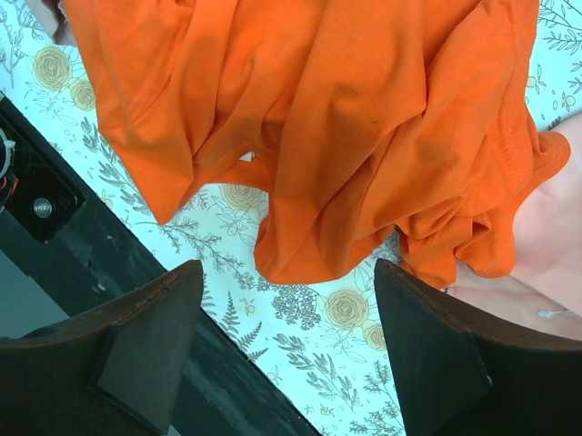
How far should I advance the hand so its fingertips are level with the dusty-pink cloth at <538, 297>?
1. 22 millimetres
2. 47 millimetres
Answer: 2. 47 millimetres
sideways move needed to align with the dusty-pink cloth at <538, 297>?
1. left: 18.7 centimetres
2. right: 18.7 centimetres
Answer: 2. right: 18.7 centimetres
